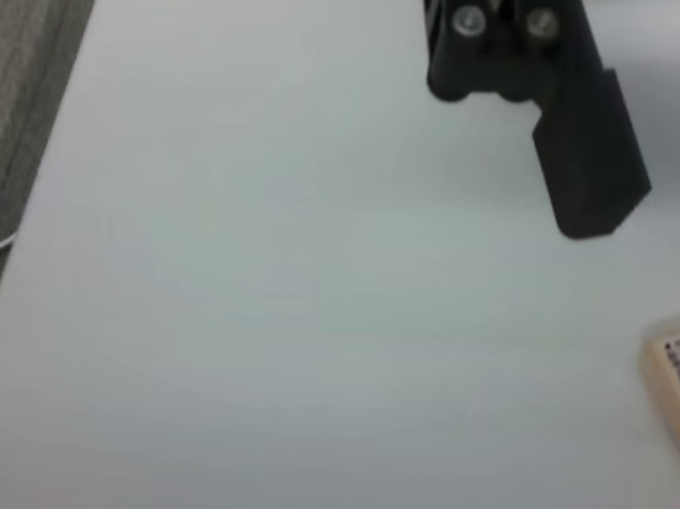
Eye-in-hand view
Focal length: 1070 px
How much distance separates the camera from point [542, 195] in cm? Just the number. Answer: 25.0
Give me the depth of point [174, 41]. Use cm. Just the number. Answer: 28.8
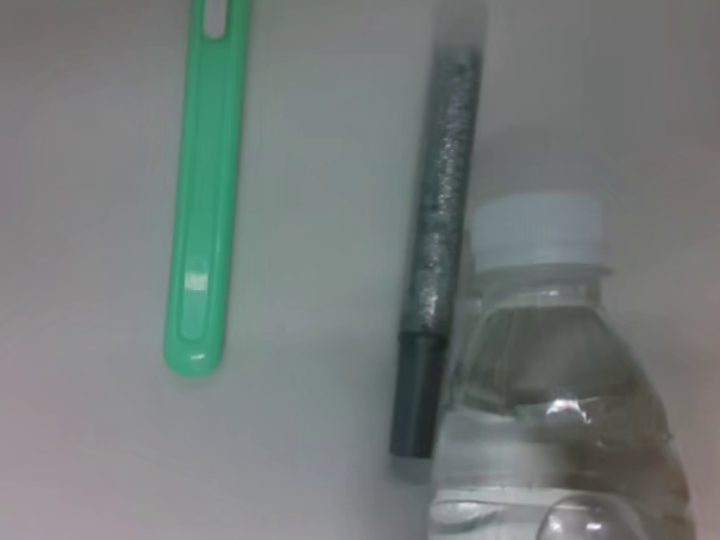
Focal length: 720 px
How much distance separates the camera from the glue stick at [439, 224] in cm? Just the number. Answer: 20.1
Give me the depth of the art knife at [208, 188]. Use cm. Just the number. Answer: 20.3
